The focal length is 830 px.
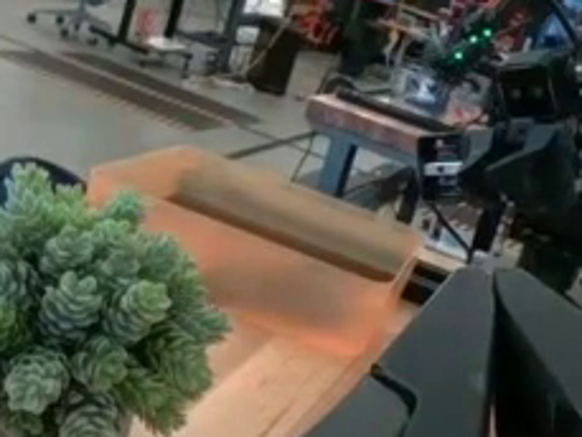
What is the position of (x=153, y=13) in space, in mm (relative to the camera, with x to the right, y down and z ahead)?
(-843, -1294, 5322)

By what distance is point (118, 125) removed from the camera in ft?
14.045

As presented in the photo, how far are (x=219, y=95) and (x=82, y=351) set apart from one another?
5.066 metres

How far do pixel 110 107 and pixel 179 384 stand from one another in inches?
170.15

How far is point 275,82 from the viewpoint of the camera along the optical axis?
5.197 meters

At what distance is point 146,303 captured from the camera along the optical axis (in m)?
0.342

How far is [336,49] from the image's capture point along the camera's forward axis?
5.147 meters

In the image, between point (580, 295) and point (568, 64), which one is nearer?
point (568, 64)

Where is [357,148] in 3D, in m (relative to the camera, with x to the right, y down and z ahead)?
(0.164, -0.170, 1.989)

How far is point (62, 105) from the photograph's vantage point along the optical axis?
14.332ft

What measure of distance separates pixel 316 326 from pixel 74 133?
3504mm

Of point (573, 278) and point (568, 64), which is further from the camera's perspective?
point (573, 278)

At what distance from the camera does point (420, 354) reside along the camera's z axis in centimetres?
7.8

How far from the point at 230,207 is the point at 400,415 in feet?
2.554

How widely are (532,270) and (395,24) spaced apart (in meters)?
4.354

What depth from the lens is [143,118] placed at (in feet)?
14.744

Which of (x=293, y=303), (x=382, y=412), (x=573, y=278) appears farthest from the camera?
(x=573, y=278)

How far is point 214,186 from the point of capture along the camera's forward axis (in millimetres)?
843

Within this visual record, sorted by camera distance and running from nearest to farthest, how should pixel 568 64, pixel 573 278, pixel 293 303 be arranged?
1. pixel 568 64
2. pixel 293 303
3. pixel 573 278

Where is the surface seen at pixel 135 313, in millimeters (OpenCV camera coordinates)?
(-59, 37, 340)

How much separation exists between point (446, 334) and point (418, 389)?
13mm

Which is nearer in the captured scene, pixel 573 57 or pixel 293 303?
pixel 573 57

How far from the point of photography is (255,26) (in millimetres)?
5266
